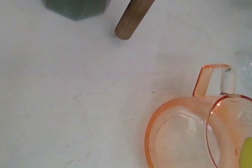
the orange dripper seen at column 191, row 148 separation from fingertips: 21.8cm
